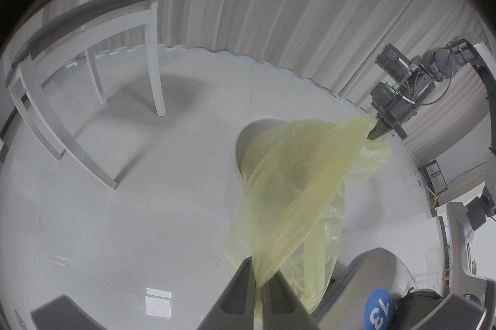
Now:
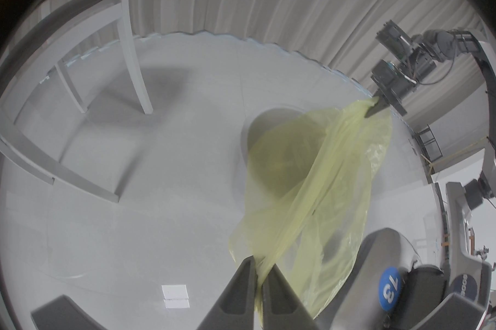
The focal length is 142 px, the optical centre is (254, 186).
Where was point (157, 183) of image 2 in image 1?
[155, 178]
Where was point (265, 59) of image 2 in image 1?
[278, 83]
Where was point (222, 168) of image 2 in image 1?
[218, 175]
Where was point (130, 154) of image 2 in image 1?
[136, 148]
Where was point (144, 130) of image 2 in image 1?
[154, 129]
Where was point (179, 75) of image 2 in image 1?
[195, 87]
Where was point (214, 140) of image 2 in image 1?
[216, 149]
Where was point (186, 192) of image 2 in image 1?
[179, 191]
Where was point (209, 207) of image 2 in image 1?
[198, 209]
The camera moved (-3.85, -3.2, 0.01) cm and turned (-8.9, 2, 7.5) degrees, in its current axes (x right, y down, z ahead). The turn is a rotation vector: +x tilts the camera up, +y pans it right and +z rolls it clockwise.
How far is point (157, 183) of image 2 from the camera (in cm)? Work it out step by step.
Match in image 1: (155, 178)
Lens distortion: too large to triangulate
Depth by eye ≈ 36.3 cm
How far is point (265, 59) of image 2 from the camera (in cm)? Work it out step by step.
Match in image 1: (278, 83)
Lens distortion: too large to triangulate
Depth by eye ≈ 75.8 cm
